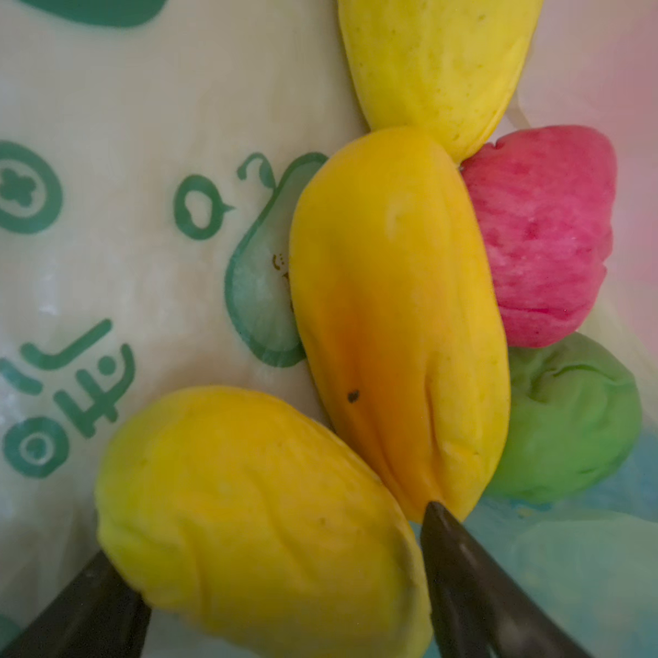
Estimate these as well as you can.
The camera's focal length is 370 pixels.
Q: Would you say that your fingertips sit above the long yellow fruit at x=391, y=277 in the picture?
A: No.
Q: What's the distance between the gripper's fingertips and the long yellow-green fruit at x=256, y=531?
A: The long yellow-green fruit at x=256, y=531 is 2.9 cm away.
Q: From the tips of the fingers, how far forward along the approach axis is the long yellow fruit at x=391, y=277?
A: 2.1 cm.
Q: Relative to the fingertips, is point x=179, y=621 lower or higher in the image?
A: Point x=179, y=621 is lower in the image.
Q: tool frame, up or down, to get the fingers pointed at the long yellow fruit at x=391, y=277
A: It's up in the gripper's frame.
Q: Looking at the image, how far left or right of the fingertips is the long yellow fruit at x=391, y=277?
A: Approximately 2.6 cm right.
